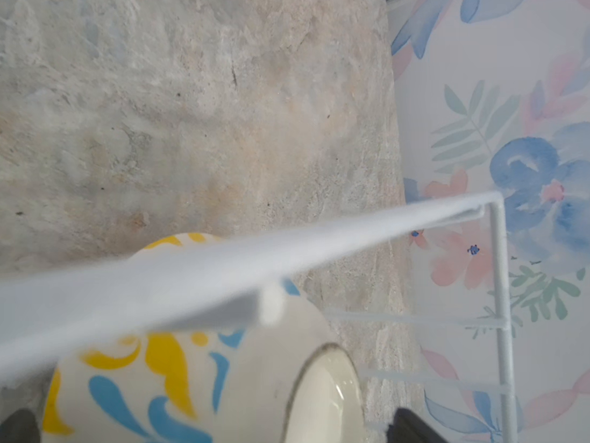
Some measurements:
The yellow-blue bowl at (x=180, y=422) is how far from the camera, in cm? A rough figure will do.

8 cm

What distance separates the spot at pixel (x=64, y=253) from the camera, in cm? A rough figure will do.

12 cm

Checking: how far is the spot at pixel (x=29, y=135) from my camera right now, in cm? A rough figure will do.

11 cm

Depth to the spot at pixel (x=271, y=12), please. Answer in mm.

246 mm

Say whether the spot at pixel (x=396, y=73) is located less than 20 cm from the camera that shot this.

no

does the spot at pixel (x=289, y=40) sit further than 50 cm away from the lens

no

